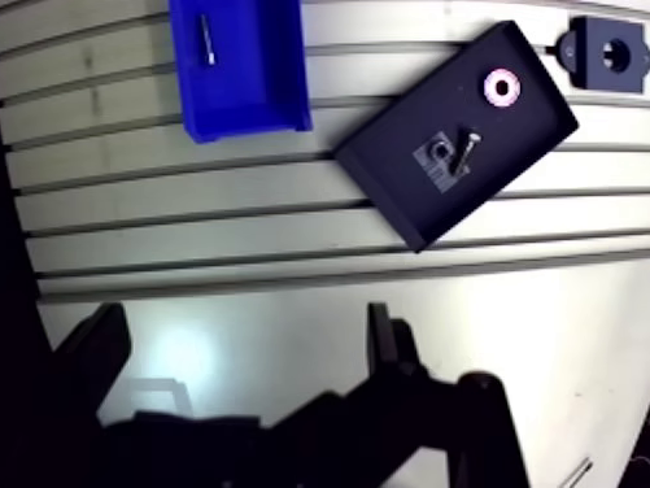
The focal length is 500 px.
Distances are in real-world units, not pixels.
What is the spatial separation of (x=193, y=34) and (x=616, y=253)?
511mm

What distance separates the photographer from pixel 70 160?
45.7 cm

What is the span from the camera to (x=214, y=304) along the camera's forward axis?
1.651 ft

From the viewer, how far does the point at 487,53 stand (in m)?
0.427

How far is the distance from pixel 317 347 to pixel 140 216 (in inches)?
9.11

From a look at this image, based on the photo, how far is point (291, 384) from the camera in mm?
542

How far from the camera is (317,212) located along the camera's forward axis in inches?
19.11

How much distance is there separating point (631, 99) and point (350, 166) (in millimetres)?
321

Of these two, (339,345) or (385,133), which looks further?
(339,345)

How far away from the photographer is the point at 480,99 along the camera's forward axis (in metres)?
0.443

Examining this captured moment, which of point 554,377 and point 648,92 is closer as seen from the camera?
point 648,92

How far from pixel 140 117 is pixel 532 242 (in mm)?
424

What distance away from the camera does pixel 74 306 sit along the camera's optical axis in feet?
1.634

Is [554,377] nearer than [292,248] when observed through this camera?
No

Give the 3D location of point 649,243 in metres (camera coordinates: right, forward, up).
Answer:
(0.391, 0.508, 0.003)

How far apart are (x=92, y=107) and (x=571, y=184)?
0.496 m

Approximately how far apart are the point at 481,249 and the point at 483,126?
0.432ft

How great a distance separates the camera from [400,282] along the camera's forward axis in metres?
0.499

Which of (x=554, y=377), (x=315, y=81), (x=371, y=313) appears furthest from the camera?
(x=554, y=377)

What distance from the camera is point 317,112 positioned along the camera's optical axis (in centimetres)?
45.0

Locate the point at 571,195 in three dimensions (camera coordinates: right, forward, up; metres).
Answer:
(0.266, 0.489, 0.054)

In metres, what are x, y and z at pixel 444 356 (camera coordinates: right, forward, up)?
(0.133, 0.534, -0.125)

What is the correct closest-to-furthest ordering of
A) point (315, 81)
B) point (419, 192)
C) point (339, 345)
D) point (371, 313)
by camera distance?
point (371, 313), point (315, 81), point (419, 192), point (339, 345)
